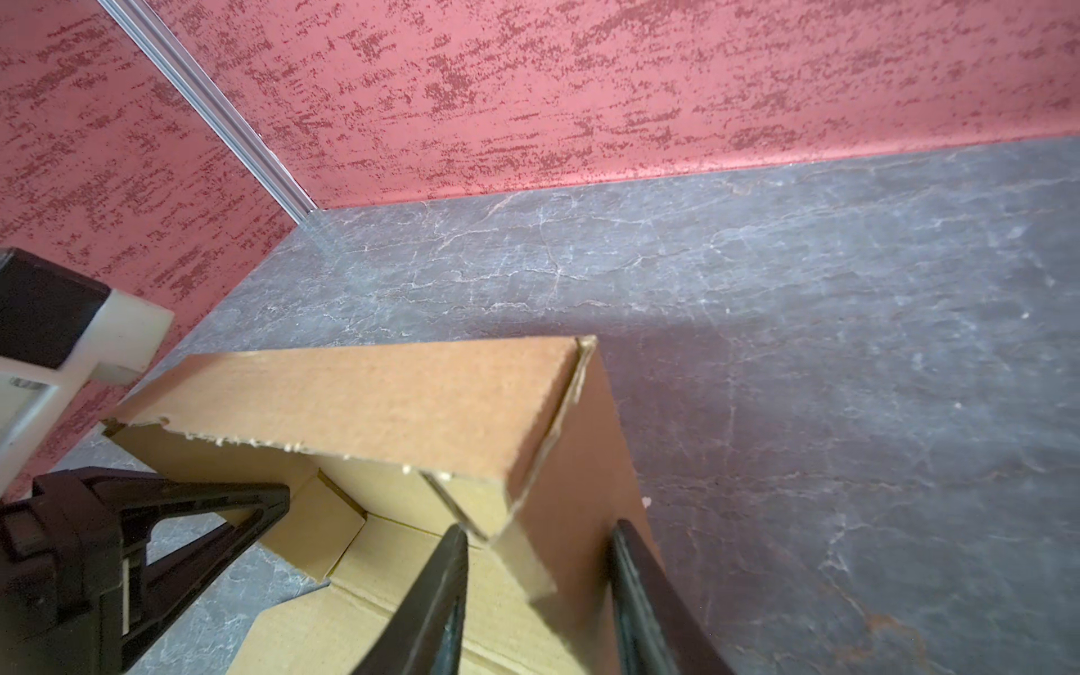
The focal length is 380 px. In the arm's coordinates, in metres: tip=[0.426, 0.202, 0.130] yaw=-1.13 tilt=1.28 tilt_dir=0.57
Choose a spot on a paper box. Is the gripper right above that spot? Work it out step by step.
Paper box: at (379, 403)
Spot straight below the gripper: (529, 544)
Error right in the picture ≈ -0.027 m
Error up in the picture ≈ 0.025 m
Picture right, in the arm's axes = (cos(yaw), sin(yaw)) = (cos(-1.13), sin(-1.13)) = (0.427, -0.904)
Picture up, in the arm's axes = (-sin(yaw), cos(yaw)) = (0.904, 0.427)
Move = error right × picture right + error up × picture up = -0.027 × (0.427, -0.904) + 0.025 × (0.904, 0.427) = (0.011, 0.035) m
Goal = tip + move = (0.426, 0.202) + (0.011, 0.035) = (0.437, 0.237) m
Distance to move = √(0.011² + 0.035²) = 0.037 m
Lined up (within 0.02 m)? 0.037 ≥ 0.02, so no
